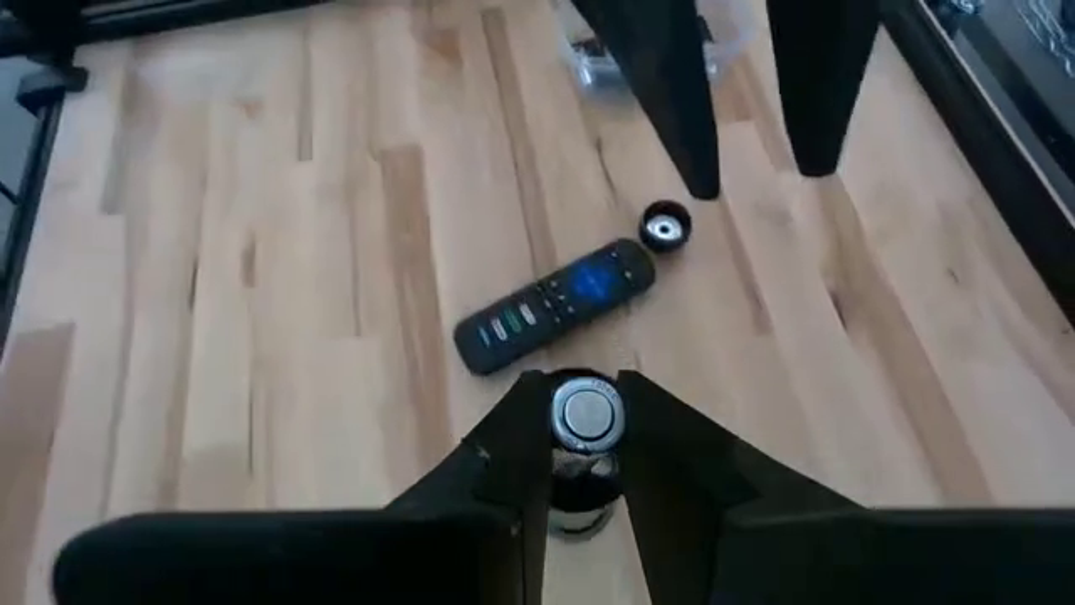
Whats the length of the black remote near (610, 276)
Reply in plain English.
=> The span of the black remote near (610, 276) along its longest direction is 139 millimetres.
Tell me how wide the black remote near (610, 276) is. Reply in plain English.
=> Measured across, the black remote near (610, 276) comes to 37 millimetres.
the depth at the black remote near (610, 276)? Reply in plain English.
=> From where the picture was taken, the black remote near (610, 276) is about 357 millimetres away.
